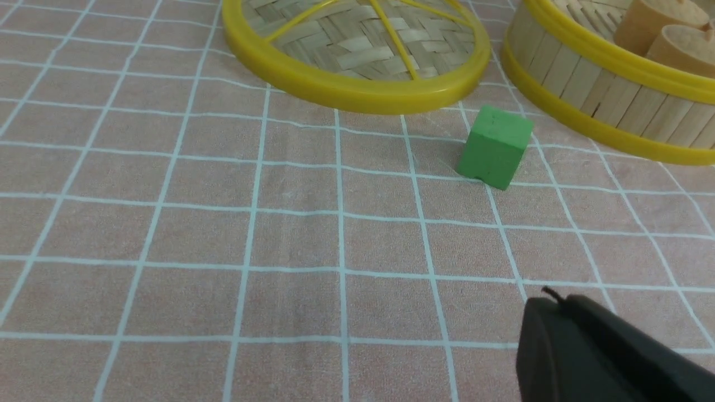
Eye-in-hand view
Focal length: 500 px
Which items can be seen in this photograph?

A woven lid, a round basket holding tan cylindrical items, a green block, a checked cloth and part of a dark gripper.

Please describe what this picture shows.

A green block rests on a cloth with a pale grid pattern, near a yellow-rimmed woven lid and a matching basket containing tan cylindrical items, while a dark gripper appears at the lower right.

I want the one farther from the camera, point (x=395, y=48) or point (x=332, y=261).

Point (x=395, y=48).

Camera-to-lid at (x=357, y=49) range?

36.8cm.

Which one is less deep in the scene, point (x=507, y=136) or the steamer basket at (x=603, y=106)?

Point (x=507, y=136).

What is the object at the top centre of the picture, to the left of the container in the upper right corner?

It is a round, woven lid with a yellow rim.

